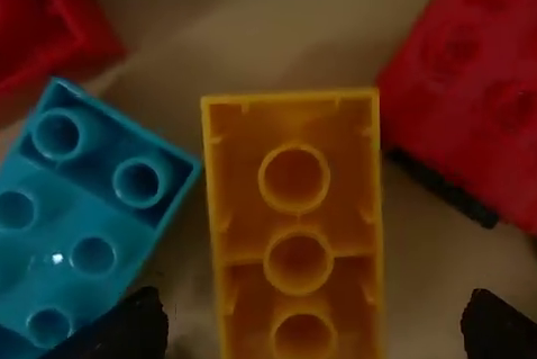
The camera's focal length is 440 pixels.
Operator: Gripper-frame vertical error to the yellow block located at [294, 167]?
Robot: 1.3 inches up
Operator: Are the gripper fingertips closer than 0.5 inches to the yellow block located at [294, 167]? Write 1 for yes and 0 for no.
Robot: 0
